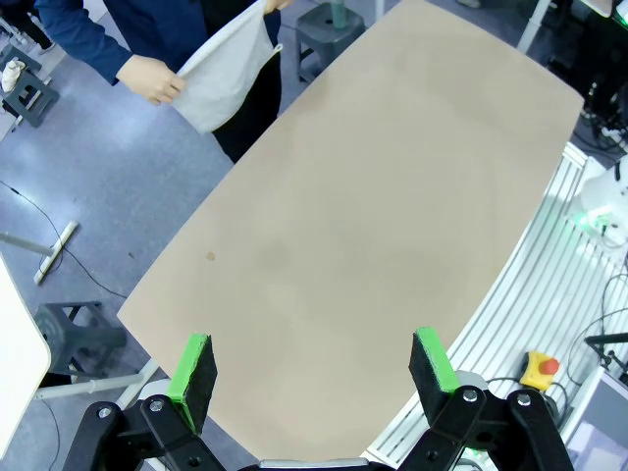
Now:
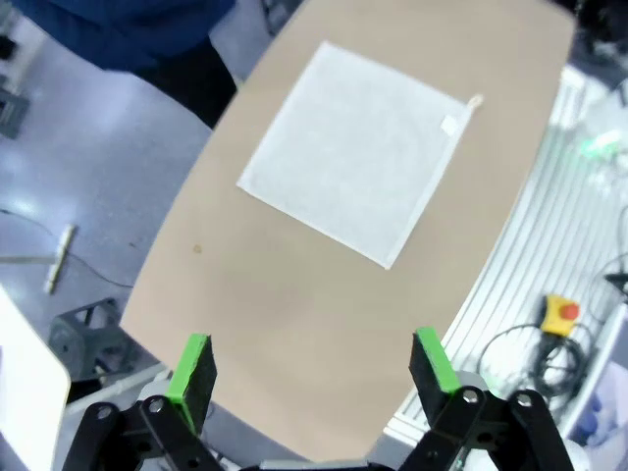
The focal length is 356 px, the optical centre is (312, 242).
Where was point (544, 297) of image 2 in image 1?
[525, 354]
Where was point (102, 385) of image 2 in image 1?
[73, 382]
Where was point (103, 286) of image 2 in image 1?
[93, 289]
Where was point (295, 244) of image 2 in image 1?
[303, 268]
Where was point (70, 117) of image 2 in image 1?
[94, 119]
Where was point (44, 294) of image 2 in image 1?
[33, 283]
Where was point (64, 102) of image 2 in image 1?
[91, 103]
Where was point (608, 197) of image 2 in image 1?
[596, 267]
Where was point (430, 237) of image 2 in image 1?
[427, 280]
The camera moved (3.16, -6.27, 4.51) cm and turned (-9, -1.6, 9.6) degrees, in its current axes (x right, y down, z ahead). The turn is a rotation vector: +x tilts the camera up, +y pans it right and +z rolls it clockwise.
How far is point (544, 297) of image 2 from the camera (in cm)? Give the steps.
Same point in image 1: (525, 354)
Lens distortion: too large to triangulate
Depth ≈ 69.7 cm
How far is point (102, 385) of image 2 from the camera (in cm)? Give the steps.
Same point in image 1: (73, 382)
Lens distortion: too large to triangulate
Depth ≈ 149.9 cm
